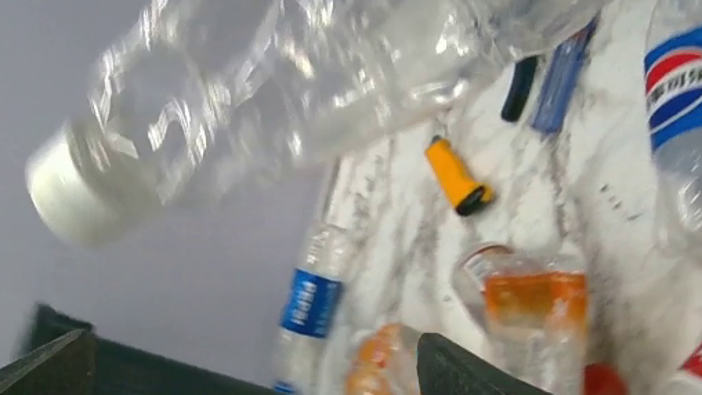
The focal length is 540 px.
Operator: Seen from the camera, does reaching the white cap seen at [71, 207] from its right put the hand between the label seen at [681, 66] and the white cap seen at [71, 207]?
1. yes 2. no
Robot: 1
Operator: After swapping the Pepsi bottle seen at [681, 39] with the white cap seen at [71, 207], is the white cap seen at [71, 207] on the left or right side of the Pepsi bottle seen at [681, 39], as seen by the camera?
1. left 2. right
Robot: 2
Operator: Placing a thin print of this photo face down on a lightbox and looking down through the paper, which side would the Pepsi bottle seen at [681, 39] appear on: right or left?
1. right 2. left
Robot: 2
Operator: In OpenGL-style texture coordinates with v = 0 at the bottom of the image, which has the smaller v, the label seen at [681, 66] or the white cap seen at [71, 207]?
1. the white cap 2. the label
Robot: 1
